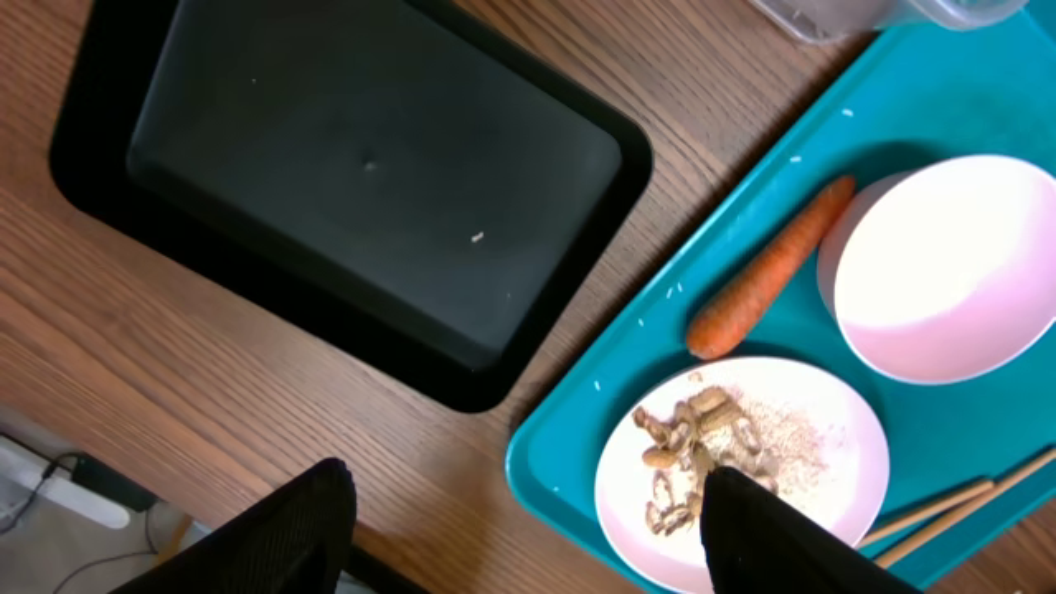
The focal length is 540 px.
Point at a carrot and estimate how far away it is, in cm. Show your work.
Pixel: (728, 319)
Edge pixels: (693, 353), (854, 192)
Apparent size = sqrt((854 - 693)**2 + (353 - 192)**2) = 228 px
True size ~ 12.4 cm
Depth = focal length * true size / apparent size = 540 * 12.4 / 228 = 29.4 cm
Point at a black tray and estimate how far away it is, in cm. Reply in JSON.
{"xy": [350, 134], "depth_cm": 30.0}
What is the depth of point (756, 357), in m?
0.335
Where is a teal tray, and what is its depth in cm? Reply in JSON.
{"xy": [944, 93], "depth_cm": 28.6}
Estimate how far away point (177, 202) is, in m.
0.315
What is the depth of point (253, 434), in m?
0.366
